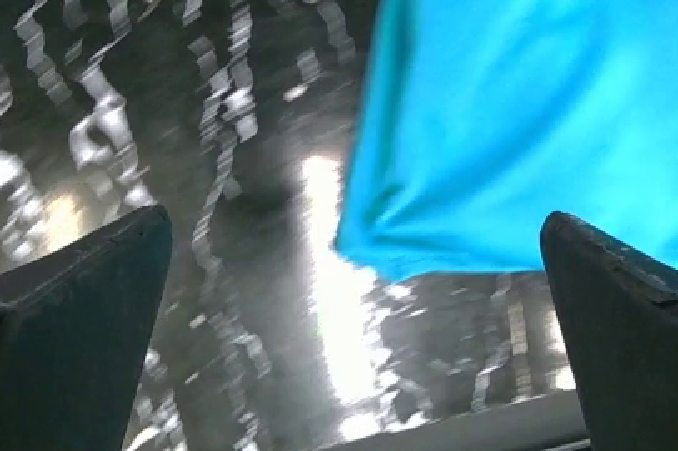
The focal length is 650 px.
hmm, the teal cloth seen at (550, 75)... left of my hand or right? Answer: Right.
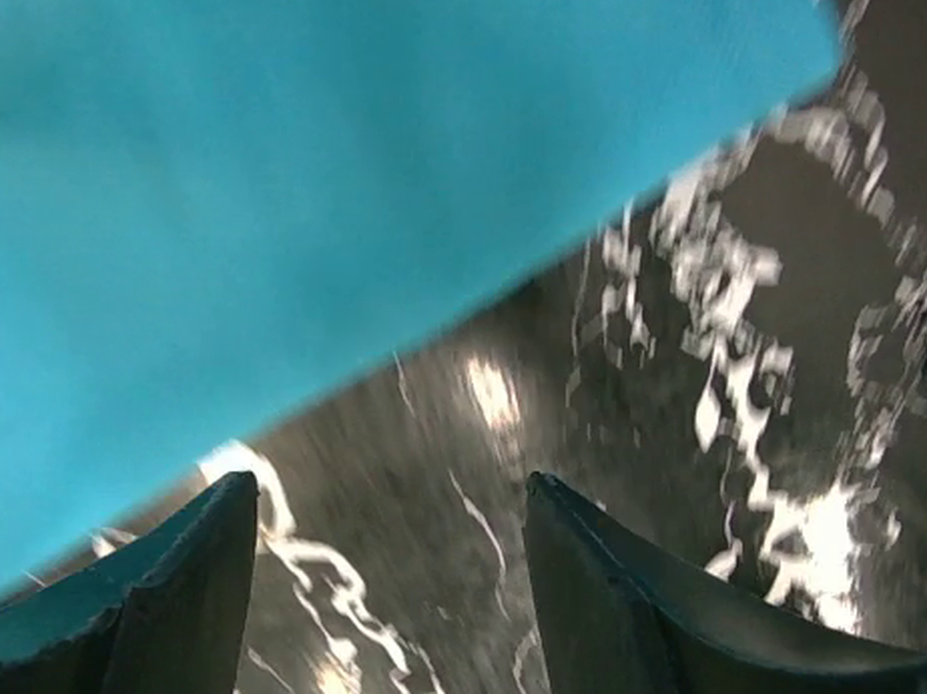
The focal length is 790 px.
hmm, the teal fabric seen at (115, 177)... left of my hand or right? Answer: Left.
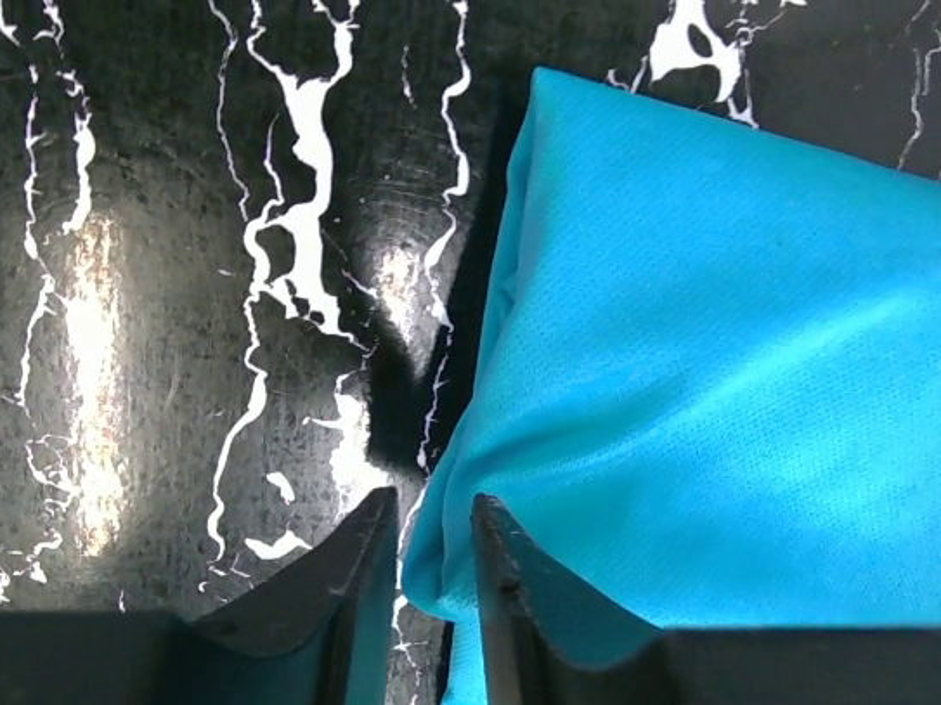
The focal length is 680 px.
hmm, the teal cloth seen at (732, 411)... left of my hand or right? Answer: Right.
